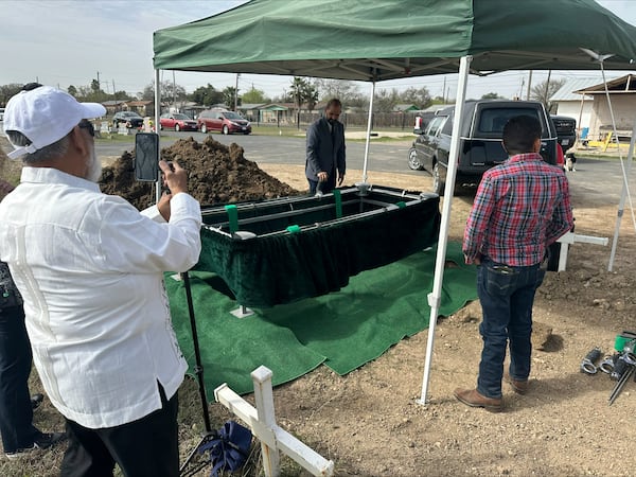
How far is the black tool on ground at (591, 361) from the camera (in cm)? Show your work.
Edges: (596, 347), (587, 374)
Physical span ≈ 20.1 cm
Apparent span = sqrt((596 - 587)^2 + (374 - 347)^2) = 28 px
Focal length ≈ 450 px
Depth = focal length * physical span / apparent span = 450 * 20.1 / 28 = 323.0 cm
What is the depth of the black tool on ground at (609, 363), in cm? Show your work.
Edges: (615, 352), (606, 373)
Physical span ≈ 15.9 cm
Apparent span = sqrt((615 - 606)^2 + (373 - 352)^2) = 23 px
Depth = focal length * physical span / apparent span = 450 * 15.9 / 23 = 311.1 cm
